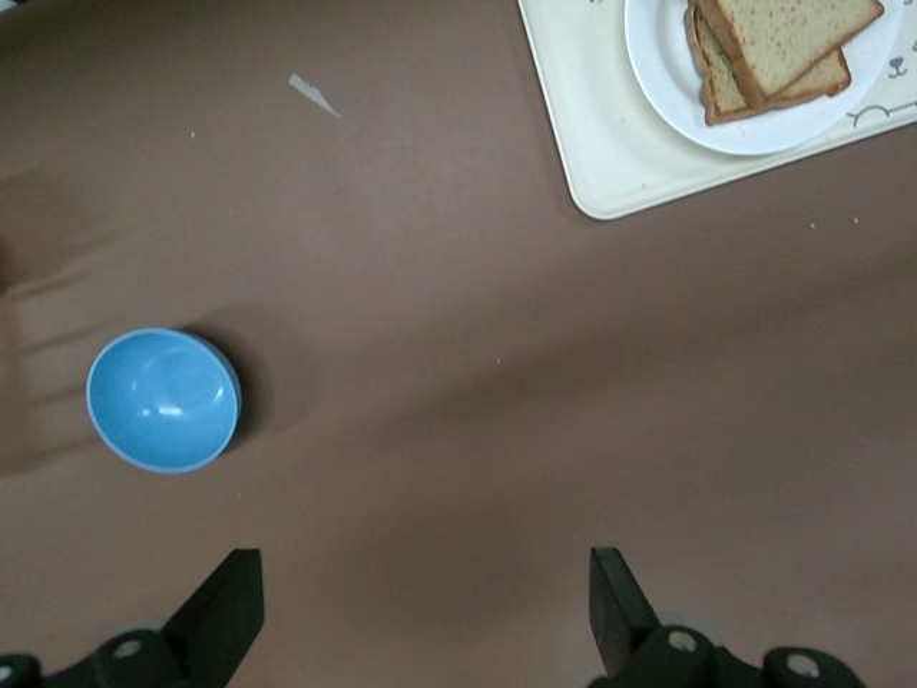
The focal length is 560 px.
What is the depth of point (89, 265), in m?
0.521
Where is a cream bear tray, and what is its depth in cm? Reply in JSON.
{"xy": [628, 164], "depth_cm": 50.2}
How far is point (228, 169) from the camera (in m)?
0.504
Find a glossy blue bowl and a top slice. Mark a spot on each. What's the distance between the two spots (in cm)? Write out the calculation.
Glossy blue bowl: pixel (164, 394), depth ≈ 53.2 cm
Top slice: pixel (771, 39), depth ≈ 43.5 cm
Gap across the image ≈ 60.6 cm
Depth gap = 53.2 - 43.5 = 9.7 cm
Distance = √(gap across the image² + depth gap²) = √(60.6² + 9.7²) = 61.4 cm
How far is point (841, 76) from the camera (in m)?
0.454
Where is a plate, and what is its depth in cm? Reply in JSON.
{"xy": [654, 22], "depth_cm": 48.1}
